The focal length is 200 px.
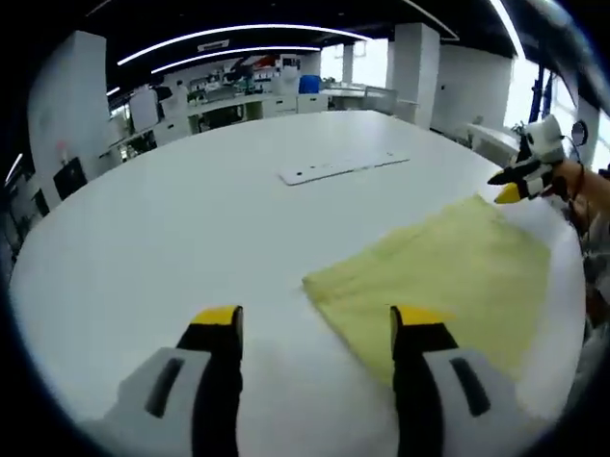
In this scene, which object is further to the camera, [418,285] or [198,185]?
[198,185]

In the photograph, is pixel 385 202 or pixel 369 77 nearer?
pixel 385 202

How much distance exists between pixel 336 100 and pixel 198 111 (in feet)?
6.887

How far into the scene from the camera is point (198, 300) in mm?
173

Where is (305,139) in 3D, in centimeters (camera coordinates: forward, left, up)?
(51.9, -0.1, 24.1)

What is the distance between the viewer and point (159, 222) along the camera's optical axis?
26.8cm

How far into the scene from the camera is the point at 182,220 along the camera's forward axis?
0.880 feet

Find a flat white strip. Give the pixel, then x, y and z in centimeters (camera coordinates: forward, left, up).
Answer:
[339,168], at (37.1, -6.5, 11.3)

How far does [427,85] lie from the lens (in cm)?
288.9

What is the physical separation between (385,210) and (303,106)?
7.393ft

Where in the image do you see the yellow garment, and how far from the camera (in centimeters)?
(436, 281), 17.4 centimeters

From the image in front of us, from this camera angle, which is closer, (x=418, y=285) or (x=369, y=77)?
(x=418, y=285)

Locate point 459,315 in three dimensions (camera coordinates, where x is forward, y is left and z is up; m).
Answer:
(0.141, -0.146, -0.085)

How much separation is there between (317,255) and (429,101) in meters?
4.841

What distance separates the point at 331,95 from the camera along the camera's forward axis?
213.9 cm

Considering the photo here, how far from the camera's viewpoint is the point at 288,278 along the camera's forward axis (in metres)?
0.195

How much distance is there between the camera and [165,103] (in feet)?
4.601

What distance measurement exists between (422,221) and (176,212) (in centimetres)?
37.6

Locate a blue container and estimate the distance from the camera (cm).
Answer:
(309, 84), 205.4 cm

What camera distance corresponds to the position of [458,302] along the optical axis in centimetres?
15.1

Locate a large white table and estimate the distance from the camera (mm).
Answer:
[171,238], 241 mm

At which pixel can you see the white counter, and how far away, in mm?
(190, 218), 270 mm
